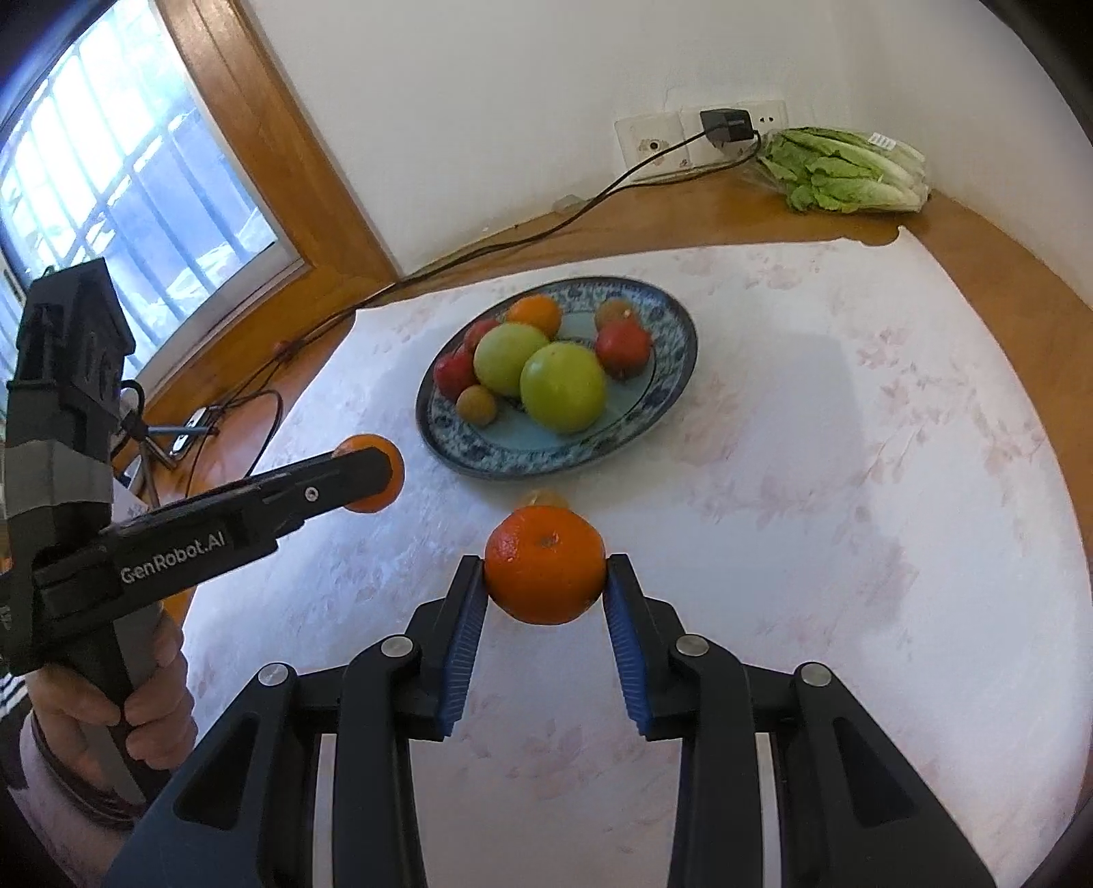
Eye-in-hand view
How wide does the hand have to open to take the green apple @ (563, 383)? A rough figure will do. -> Edge to edge, the green apple @ (563, 383) spans 4 centimetres.
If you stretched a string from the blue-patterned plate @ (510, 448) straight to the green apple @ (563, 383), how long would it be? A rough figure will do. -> Going straight from the blue-patterned plate @ (510, 448) to the green apple @ (563, 383) covers 5 centimetres.
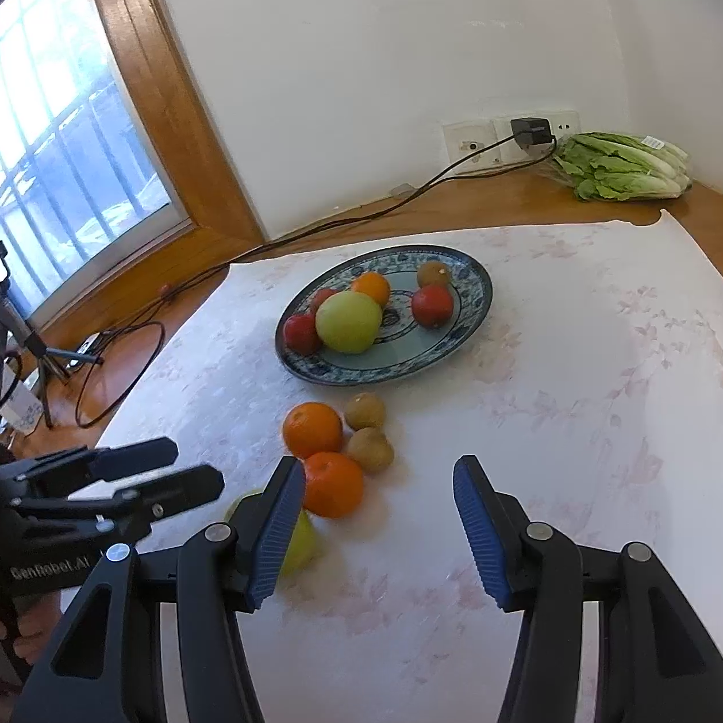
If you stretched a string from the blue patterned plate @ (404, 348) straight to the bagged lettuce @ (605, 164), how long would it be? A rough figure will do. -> Going straight from the blue patterned plate @ (404, 348) to the bagged lettuce @ (605, 164) covers 39 centimetres.
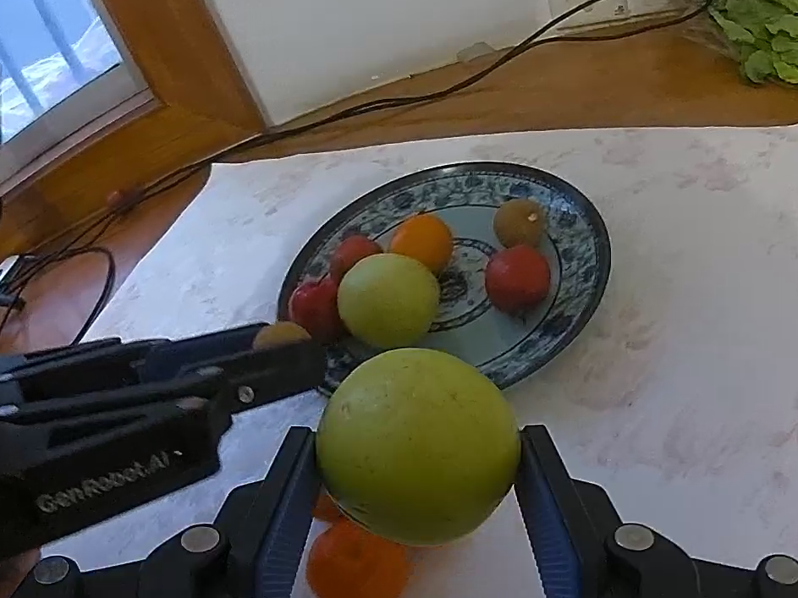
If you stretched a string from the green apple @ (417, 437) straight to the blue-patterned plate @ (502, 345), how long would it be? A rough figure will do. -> Going straight from the green apple @ (417, 437) to the blue-patterned plate @ (502, 345) covers 14 centimetres.
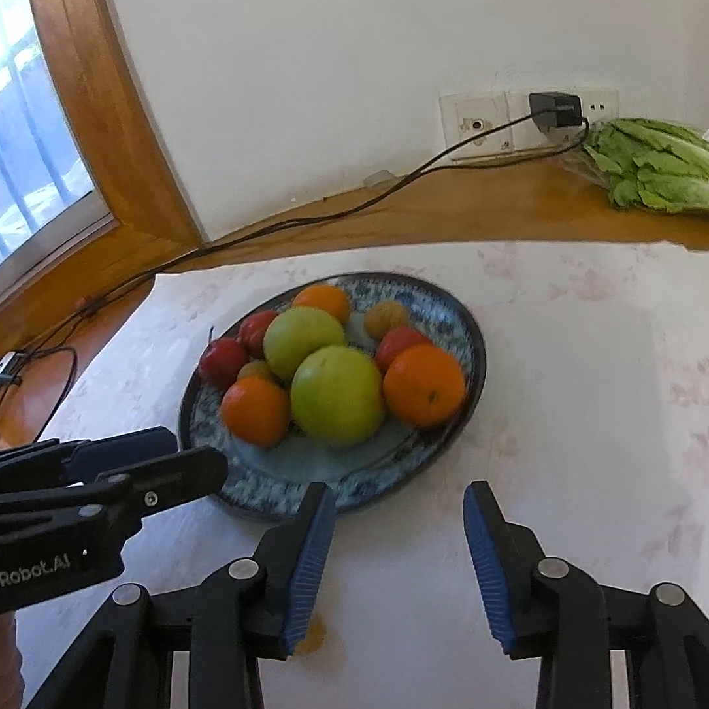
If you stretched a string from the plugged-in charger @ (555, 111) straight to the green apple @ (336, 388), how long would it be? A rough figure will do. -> Going straight from the plugged-in charger @ (555, 111) to the green apple @ (336, 388) covers 42 centimetres.
